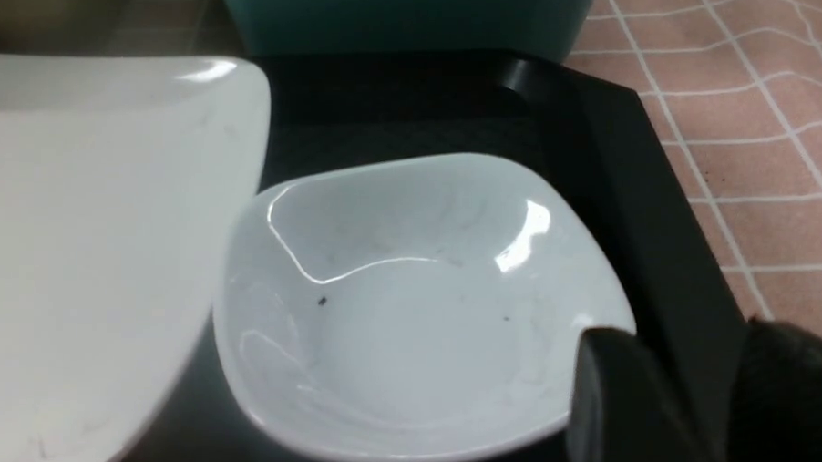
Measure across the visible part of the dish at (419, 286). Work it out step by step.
Physical size ≈ 13.0 cm
Edge pixels: (219, 348), (617, 280)
Size in pixels = √((617 − 219)² + (348 − 280)²) = 404 px
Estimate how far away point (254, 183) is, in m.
0.333
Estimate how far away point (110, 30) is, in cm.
46.2
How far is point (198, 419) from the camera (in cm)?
27.1
